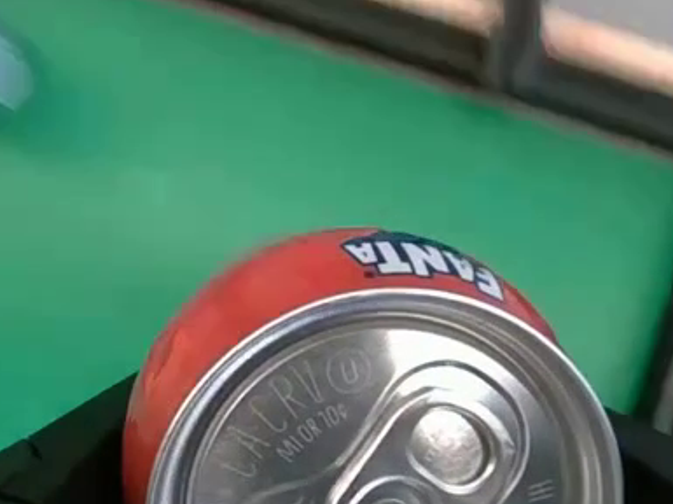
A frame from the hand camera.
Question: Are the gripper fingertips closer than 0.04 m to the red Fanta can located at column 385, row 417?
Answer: nope

